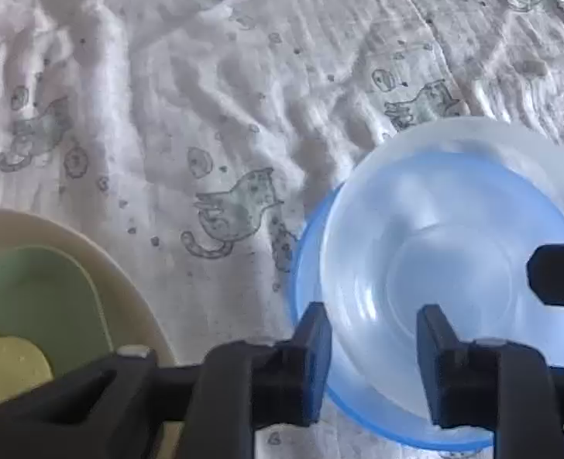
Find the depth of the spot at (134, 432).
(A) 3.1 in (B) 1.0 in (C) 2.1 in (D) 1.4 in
(A) 3.1 in
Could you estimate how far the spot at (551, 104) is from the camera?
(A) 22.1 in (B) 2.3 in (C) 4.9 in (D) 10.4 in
(D) 10.4 in
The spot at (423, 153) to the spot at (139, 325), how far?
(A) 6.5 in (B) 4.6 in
(B) 4.6 in
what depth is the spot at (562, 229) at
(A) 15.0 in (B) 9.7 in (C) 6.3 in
(C) 6.3 in
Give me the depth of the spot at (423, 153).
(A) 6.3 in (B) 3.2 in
(A) 6.3 in
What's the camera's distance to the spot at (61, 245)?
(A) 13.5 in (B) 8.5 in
(B) 8.5 in
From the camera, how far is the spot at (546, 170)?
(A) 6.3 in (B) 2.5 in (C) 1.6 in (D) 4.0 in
(A) 6.3 in
